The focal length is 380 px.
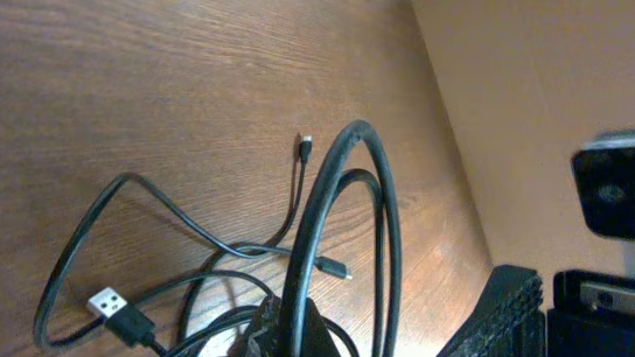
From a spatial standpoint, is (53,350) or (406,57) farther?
(406,57)

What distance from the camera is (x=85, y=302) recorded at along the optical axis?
0.531 ft

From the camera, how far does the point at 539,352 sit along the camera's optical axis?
6.97 inches

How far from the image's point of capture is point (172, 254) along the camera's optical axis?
0.204 m

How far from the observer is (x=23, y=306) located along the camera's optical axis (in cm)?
14.3

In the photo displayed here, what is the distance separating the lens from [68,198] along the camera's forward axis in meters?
0.167

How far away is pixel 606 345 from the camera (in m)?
0.169

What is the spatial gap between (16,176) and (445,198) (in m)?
0.621

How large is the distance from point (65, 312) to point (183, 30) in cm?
18.9

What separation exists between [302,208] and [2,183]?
0.206 m

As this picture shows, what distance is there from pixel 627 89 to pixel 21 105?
0.862m

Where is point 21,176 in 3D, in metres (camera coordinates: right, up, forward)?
(-0.127, 0.001, 0.154)

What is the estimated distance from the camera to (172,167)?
0.219m

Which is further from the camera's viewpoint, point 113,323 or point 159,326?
point 159,326

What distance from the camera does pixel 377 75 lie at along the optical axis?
0.551 metres

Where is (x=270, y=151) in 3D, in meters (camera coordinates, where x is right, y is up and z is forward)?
(-0.038, 0.022, 0.299)

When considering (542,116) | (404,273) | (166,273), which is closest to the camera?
(166,273)

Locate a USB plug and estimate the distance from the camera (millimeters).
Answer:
(110, 307), 162 millimeters
